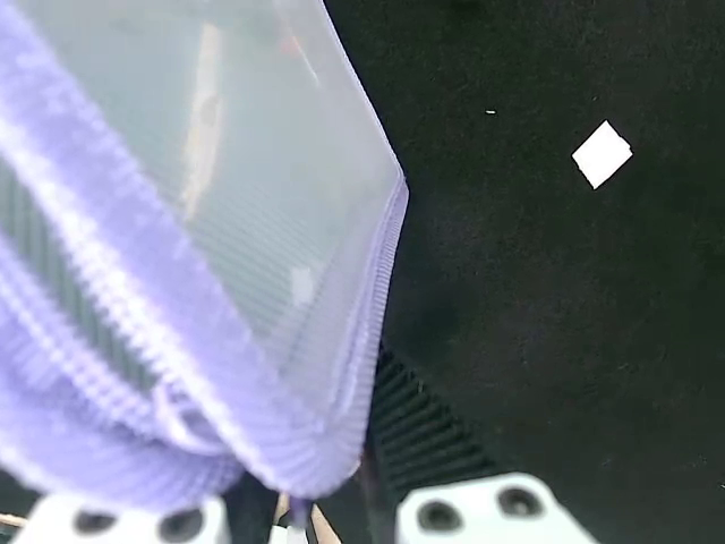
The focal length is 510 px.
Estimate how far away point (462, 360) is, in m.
0.274
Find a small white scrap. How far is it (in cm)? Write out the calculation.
Pixel: (600, 153)
Edges: (586, 140), (616, 171)
Apparent size = sqrt((616 - 586)^2 + (171 - 140)^2) = 43 px
True size ≈ 2.2 cm
Depth = focal length * true size / apparent size = 510 * 2.2 / 43 = 26.1 cm
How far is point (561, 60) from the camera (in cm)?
24.1
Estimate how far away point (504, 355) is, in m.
0.274
